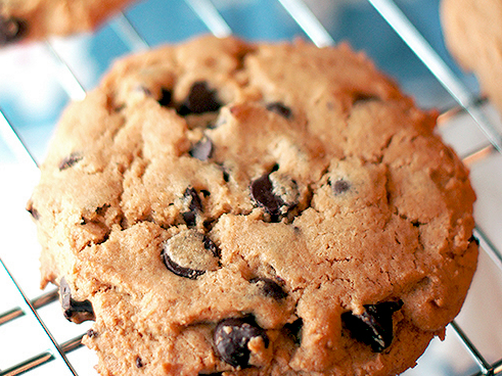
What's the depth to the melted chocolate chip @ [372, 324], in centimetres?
22 cm

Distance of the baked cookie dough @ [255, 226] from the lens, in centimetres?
23 cm

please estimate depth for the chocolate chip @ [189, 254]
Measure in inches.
9 in

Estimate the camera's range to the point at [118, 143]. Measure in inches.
10 in

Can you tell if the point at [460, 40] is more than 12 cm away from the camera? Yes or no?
yes

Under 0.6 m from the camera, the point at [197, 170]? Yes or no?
yes

